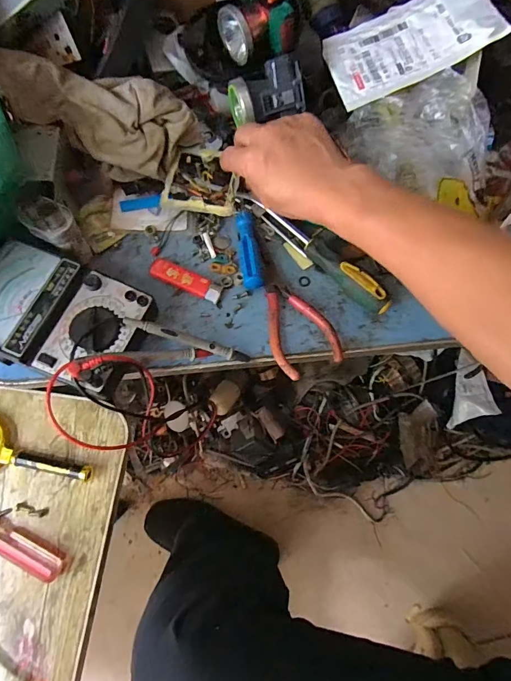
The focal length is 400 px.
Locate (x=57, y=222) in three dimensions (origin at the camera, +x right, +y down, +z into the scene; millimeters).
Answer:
(-188, -112, 377)

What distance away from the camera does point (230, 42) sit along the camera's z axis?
452mm

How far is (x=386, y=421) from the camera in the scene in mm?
773

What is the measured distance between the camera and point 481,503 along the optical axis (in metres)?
0.829

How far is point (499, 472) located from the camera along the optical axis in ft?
2.750

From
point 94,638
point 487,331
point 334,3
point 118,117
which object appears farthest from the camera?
point 94,638

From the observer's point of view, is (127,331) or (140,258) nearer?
(127,331)

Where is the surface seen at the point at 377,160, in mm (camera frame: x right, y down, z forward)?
(127, -186, 412)

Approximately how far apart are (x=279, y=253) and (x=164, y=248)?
13.1 cm

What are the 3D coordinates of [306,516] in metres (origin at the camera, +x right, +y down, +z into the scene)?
(0.102, 0.348, 0.789)

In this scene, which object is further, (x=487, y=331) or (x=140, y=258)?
(x=140, y=258)

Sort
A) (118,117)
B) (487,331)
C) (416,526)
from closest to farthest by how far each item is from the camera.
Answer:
1. (487,331)
2. (118,117)
3. (416,526)

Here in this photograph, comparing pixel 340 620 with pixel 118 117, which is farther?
pixel 340 620

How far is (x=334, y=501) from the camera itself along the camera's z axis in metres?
0.803

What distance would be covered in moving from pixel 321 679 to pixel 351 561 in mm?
437

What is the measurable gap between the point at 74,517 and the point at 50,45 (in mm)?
512

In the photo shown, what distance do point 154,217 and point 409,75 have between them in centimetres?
31.1

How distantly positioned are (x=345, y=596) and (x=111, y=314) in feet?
2.288

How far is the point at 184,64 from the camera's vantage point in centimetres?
45.0

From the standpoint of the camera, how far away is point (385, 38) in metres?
0.437

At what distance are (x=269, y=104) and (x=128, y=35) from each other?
174 mm

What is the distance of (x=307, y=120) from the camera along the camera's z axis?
0.381m

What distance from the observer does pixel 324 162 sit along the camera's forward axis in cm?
36.7
